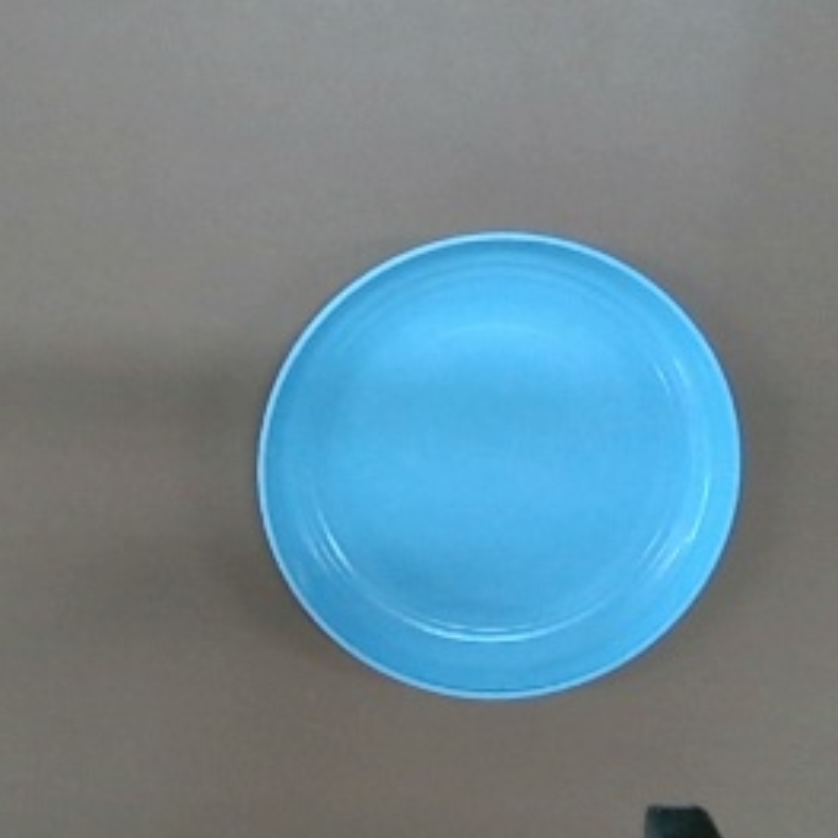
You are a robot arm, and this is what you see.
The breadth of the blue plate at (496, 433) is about 197 mm.
